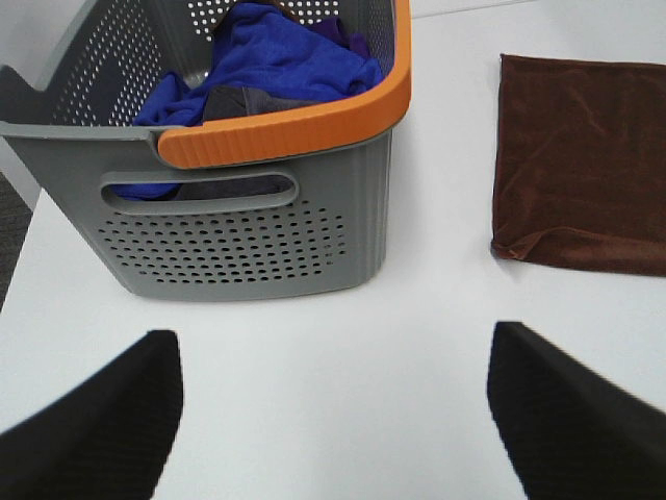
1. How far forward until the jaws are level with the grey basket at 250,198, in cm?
About 20.9 centimeters.
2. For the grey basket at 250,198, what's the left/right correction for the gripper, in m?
Left by 0.048 meters.
